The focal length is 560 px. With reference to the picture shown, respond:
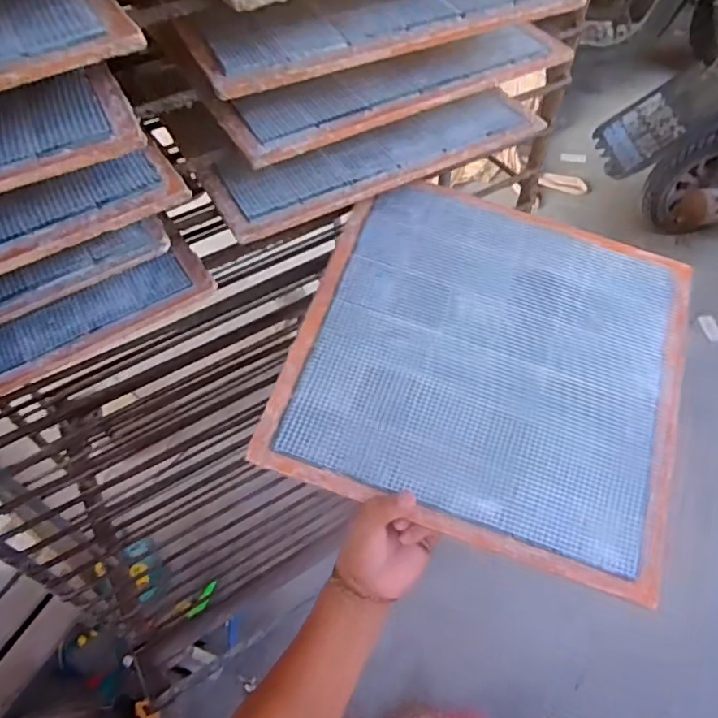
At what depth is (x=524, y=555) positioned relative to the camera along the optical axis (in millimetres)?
440

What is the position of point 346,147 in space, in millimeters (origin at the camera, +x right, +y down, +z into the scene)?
(-13, -214, 563)

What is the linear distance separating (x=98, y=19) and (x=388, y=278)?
30.0cm

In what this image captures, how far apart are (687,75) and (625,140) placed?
271mm

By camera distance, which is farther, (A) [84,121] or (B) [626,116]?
(B) [626,116]

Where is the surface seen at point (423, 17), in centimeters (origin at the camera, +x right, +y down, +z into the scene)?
(5.5, -29.2, 47.7)

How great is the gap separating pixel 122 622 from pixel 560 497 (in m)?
0.947

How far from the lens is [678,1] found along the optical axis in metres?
2.219

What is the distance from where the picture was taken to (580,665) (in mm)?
1238

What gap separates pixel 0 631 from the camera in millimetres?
1219

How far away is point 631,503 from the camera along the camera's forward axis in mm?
457

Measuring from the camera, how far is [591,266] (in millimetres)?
549

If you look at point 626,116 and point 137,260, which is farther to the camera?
point 626,116

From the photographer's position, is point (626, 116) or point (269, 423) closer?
point (269, 423)

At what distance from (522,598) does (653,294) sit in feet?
3.376

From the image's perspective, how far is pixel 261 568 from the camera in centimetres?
122.4

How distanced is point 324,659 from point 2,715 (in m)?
1.109

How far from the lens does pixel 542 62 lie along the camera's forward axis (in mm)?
553

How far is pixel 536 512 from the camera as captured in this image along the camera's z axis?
45.1 cm

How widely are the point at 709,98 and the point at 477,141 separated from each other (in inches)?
60.61

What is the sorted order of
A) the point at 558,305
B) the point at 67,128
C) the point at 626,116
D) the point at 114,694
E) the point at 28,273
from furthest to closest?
the point at 626,116 → the point at 114,694 → the point at 558,305 → the point at 28,273 → the point at 67,128

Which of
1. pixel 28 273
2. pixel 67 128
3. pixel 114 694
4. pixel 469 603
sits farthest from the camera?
pixel 469 603

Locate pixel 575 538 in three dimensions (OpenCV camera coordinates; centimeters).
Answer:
(17.2, 14.3, 44.4)
